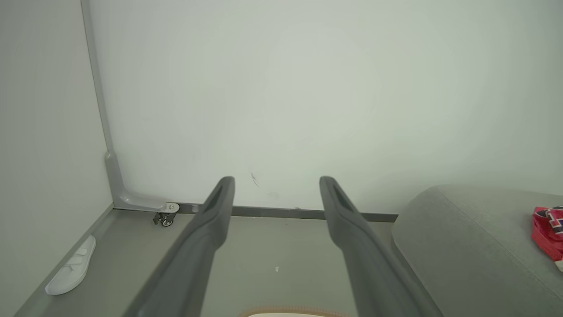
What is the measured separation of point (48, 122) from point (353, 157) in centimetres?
82.7

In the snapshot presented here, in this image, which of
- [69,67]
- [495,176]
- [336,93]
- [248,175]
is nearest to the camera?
[69,67]

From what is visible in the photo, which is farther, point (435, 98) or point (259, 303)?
point (435, 98)

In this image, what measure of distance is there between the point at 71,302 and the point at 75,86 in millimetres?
518

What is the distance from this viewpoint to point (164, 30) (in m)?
0.54

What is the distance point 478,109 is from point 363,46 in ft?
1.61

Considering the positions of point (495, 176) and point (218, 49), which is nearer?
point (218, 49)

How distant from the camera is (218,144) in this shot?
0.70 metres

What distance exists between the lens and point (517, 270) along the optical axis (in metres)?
0.39

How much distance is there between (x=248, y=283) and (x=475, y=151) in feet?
3.10

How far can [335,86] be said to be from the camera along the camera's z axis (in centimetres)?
64.8

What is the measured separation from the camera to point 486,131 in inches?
30.48

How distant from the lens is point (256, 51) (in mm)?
582

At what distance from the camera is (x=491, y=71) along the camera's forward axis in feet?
2.18

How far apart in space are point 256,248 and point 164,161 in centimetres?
41.9

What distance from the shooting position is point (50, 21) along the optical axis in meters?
0.40

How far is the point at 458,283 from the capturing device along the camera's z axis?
0.47 m

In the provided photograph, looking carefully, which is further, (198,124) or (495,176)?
(495,176)

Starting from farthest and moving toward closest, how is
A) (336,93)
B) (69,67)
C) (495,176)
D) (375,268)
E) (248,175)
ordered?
1. (495,176)
2. (248,175)
3. (336,93)
4. (69,67)
5. (375,268)

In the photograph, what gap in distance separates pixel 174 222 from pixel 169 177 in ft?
0.55

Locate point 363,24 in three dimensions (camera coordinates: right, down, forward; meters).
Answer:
(0.221, -0.343, 0.573)

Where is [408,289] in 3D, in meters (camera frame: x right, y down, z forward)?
(0.034, 0.036, 0.056)

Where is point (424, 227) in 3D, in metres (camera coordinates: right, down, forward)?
(0.399, 0.209, 0.595)
